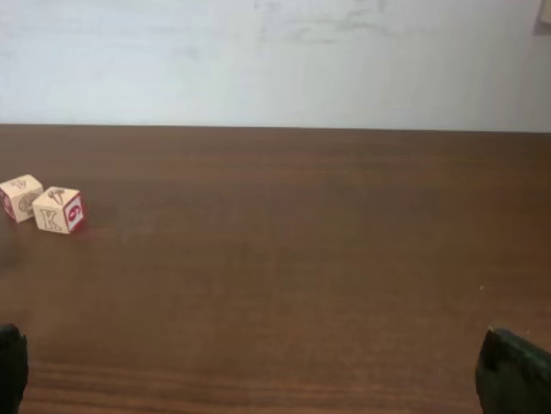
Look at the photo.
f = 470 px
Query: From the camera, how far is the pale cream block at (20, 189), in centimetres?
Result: 42.8 centimetres
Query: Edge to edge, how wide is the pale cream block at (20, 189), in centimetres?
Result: 3.6 centimetres
